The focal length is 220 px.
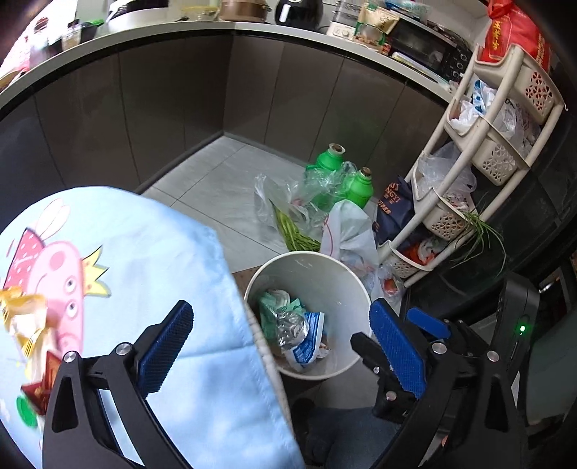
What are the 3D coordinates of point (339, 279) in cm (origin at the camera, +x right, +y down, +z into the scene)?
(9.7, 6.4, 37.2)

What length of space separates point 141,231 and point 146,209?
0.033 m

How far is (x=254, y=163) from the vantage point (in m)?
1.230

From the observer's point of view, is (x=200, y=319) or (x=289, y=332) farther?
(x=289, y=332)

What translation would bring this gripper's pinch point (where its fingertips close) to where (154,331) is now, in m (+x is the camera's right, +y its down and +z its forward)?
(-0.054, 0.003, -0.053)

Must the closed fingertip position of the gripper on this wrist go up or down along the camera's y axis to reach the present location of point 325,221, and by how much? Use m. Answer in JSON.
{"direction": "up", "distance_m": 0.114}

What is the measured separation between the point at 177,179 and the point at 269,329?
99.3cm

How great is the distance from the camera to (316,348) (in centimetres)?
34.6

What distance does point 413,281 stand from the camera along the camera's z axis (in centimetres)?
83.5

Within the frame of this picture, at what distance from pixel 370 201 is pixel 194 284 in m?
1.244

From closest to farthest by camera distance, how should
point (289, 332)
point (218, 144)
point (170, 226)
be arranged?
point (170, 226), point (289, 332), point (218, 144)

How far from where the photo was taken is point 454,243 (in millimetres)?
616

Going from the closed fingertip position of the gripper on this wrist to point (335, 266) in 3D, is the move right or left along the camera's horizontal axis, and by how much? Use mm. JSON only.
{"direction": "right", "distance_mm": 86}

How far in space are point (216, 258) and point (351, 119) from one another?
3.435 feet

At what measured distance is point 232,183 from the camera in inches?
43.16

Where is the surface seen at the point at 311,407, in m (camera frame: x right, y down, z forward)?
(0.087, 0.509, 0.541)

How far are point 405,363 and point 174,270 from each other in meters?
0.194

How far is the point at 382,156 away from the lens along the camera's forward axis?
3.319ft

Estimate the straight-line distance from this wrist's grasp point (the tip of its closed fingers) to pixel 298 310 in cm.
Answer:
26.6

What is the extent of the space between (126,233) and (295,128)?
44.82 inches

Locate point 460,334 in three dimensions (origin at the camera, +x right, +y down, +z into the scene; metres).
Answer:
(0.177, 0.092, 0.155)

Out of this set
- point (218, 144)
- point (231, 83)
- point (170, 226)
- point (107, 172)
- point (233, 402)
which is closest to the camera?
point (233, 402)

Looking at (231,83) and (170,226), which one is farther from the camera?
(231,83)

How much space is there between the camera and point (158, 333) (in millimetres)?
77

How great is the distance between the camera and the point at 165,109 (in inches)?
30.67

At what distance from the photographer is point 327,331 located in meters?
0.432
